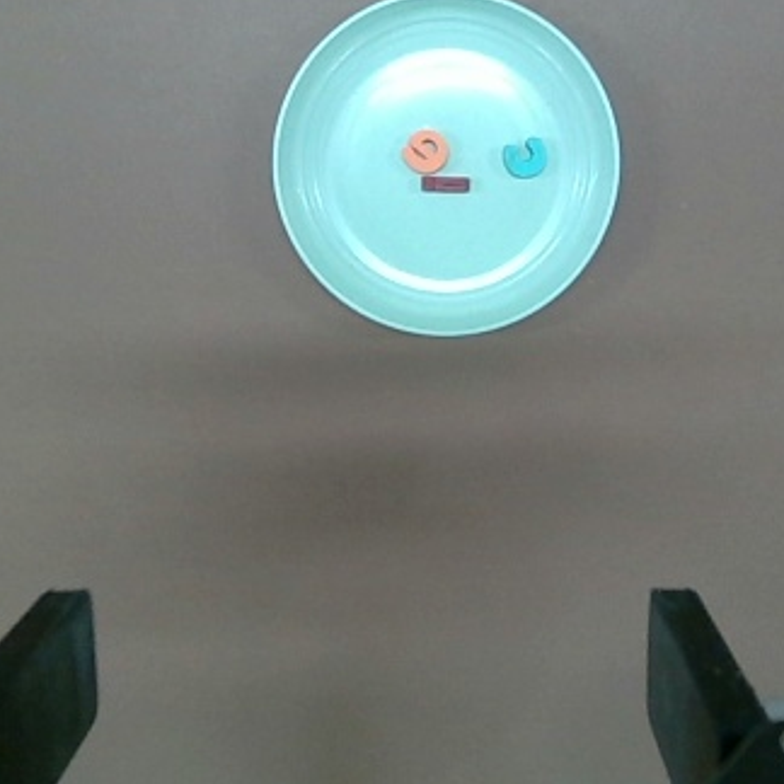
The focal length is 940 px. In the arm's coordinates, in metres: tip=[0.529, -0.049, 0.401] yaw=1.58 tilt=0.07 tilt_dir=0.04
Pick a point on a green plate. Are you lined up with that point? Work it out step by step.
Green plate: pixel (465, 68)
Spot straight below the gripper: (414, 252)
Error right in the picture ≈ 0.032 m
Error up in the picture ≈ 0.107 m
Picture right, in the arm's axes = (cos(yaw), sin(yaw)) = (cos(1.58), sin(1.58)) = (-0.009, 1.000)
Picture up, in the arm's axes = (-sin(yaw), cos(yaw)) = (-1.000, -0.009)
Move = error right × picture right + error up × picture up = 0.032 × (-0.009, 1.000) + 0.107 × (-1.000, -0.009) = (-0.107, 0.031) m
Goal = tip + move = (0.529, -0.049) + (-0.107, 0.031) = (0.422, -0.018) m
Distance to move = √((-0.107)² + 0.031²) = 0.111 m
Lined up (within 0.02 m)? 0.111 ≥ 0.02, so no
